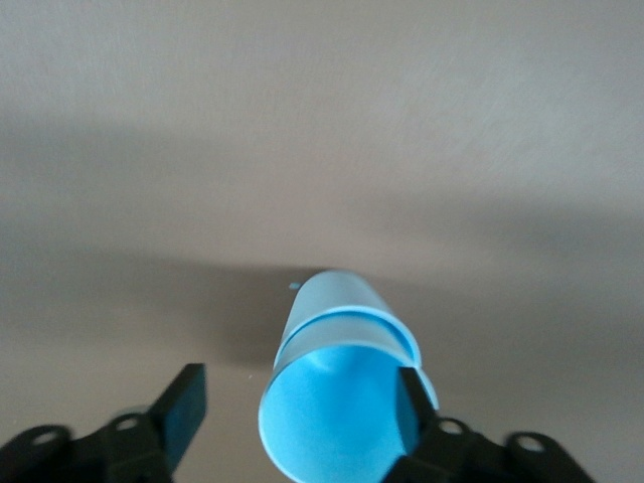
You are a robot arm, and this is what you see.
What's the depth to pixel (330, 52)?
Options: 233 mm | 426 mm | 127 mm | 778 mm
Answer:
233 mm
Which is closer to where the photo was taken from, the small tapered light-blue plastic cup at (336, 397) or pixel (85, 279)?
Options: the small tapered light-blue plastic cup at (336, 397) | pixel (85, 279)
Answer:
the small tapered light-blue plastic cup at (336, 397)
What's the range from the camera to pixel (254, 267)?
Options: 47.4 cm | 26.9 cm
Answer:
26.9 cm
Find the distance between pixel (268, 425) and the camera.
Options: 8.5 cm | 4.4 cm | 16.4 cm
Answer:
16.4 cm
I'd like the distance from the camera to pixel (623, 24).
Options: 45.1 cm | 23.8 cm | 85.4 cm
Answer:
23.8 cm
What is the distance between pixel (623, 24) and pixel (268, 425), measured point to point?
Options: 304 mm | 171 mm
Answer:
304 mm
